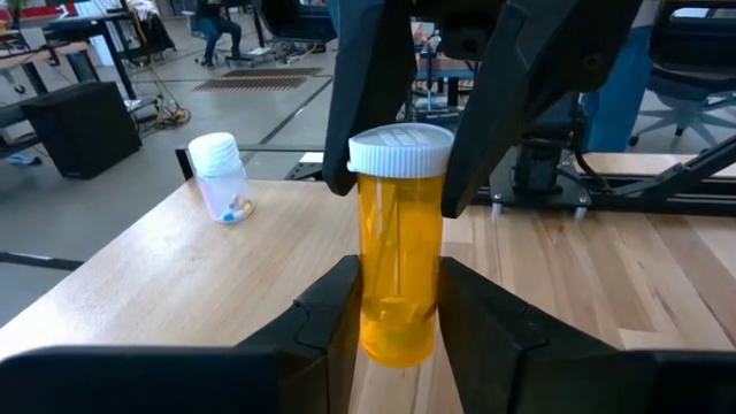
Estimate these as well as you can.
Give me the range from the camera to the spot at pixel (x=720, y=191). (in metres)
0.485 metres, roughly.

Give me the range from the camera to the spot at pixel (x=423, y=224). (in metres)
0.091 metres, roughly.

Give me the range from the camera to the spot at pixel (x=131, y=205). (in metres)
2.352 metres, roughly.

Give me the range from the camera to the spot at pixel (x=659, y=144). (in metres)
2.352 metres, roughly.

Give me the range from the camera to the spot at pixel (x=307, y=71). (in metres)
4.789 metres, roughly.

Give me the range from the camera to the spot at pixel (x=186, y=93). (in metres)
4.258 metres, roughly.

